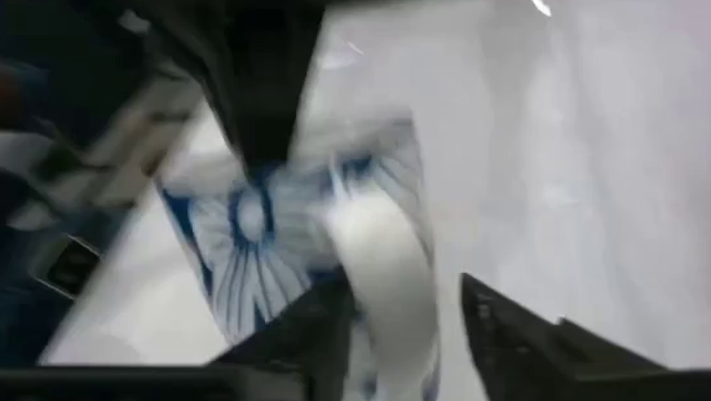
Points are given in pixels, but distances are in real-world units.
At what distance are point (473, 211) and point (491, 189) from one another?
0.022 meters

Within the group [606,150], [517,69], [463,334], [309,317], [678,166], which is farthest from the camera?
[517,69]

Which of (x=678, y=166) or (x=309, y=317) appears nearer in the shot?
(x=309, y=317)

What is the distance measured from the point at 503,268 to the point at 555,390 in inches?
8.00

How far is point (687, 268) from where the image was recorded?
21.9 cm

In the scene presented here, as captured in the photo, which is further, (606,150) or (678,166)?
(606,150)

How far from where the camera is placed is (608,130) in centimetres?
29.8

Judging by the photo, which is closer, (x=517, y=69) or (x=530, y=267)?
(x=530, y=267)

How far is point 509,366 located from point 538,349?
13 millimetres

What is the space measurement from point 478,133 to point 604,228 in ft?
0.406

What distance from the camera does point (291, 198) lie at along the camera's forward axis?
0.358 feet

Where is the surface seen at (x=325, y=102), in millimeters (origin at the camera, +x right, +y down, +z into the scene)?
(-32, -102, 442)

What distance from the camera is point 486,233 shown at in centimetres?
27.3

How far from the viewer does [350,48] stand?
0.502 m

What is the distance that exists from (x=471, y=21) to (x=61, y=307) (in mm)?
484

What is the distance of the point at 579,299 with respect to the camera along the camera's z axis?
8.91 inches

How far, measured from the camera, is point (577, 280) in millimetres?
234

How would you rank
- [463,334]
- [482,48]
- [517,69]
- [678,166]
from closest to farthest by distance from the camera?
[463,334] → [678,166] → [517,69] → [482,48]

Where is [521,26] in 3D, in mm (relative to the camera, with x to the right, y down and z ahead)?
(166, -173, 417)

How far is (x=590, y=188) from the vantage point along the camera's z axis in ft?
0.888

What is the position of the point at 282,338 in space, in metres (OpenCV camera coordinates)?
(-0.012, 0.022, 0.067)

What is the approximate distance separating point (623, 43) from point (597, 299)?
0.248 meters

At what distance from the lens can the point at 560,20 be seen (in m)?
0.404
